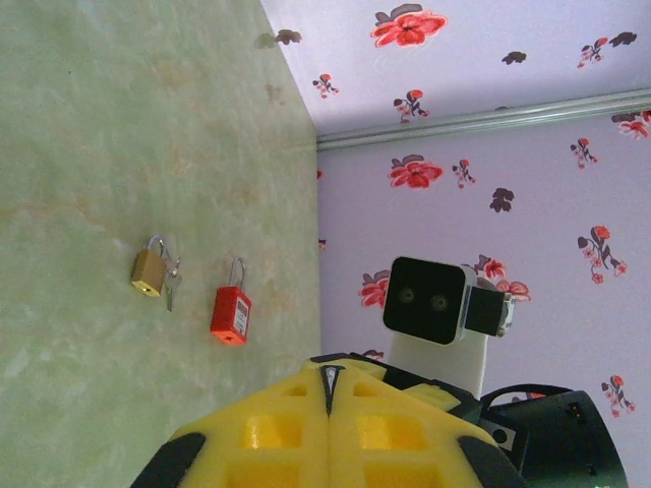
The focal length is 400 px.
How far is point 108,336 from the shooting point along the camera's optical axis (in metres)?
0.241

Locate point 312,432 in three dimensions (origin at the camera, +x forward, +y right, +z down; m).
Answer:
(0.065, -0.002, 0.031)

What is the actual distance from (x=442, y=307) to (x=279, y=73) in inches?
22.61

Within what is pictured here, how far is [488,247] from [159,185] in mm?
697

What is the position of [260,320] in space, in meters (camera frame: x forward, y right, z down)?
(0.485, -0.078, 0.093)

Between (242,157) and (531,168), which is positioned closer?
(242,157)

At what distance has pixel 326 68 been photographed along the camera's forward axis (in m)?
0.737

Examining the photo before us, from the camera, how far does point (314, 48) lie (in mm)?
688

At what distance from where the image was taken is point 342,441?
0.204ft

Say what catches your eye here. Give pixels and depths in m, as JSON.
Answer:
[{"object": "red padlock", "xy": [231, 313], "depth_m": 0.368}, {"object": "brass padlock", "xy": [151, 269], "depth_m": 0.272}]

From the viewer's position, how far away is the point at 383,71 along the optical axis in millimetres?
749

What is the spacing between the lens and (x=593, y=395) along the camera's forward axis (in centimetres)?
71.4

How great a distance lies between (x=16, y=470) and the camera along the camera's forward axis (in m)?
0.180

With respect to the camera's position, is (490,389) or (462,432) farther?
(490,389)

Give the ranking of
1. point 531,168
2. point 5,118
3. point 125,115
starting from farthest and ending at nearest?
point 531,168 → point 125,115 → point 5,118

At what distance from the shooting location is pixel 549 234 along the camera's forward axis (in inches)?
31.64

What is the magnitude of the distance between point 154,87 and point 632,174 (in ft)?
2.940

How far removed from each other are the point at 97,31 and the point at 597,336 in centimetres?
87.1
